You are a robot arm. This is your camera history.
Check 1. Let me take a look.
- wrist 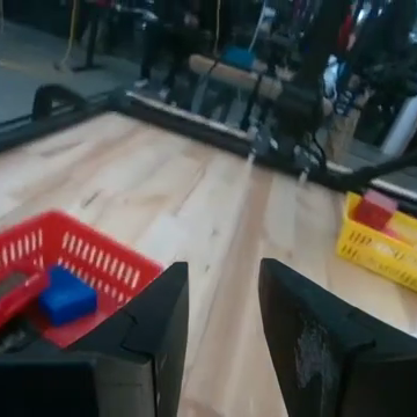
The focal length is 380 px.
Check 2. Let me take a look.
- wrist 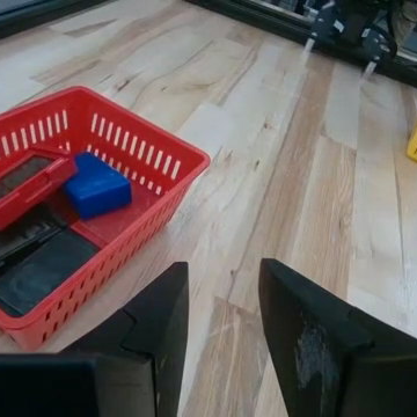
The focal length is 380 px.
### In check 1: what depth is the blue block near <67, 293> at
27.3 centimetres

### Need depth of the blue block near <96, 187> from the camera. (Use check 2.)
23.0 centimetres

